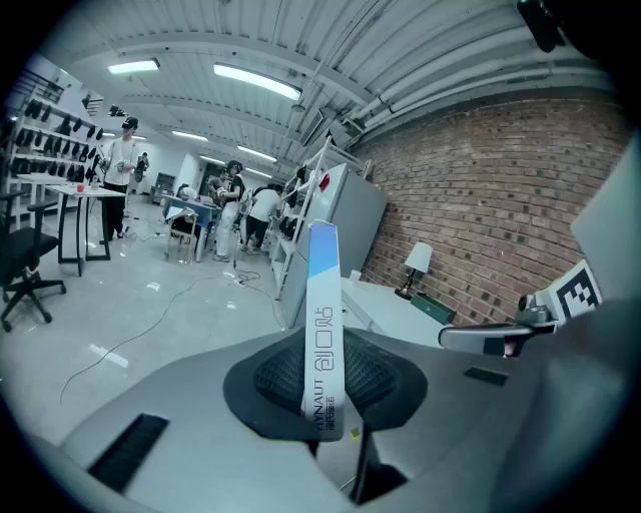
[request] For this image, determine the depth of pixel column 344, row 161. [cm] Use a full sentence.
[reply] Pixel column 344, row 161 sits 184.2 cm from the camera.
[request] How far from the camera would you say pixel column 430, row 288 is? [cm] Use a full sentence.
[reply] Along the camera's viewing axis, pixel column 430, row 288 is 93.0 cm out.
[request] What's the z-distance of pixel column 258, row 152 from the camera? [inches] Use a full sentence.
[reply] Pixel column 258, row 152 sits 155.0 in from the camera.
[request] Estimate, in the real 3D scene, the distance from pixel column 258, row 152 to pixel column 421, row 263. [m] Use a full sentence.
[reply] The direct distance between pixel column 258, row 152 and pixel column 421, row 263 works out to 5.109 m.
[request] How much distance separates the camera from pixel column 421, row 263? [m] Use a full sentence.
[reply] The range from the camera to pixel column 421, row 263 is 0.915 m.
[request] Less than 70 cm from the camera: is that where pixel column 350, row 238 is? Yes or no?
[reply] no
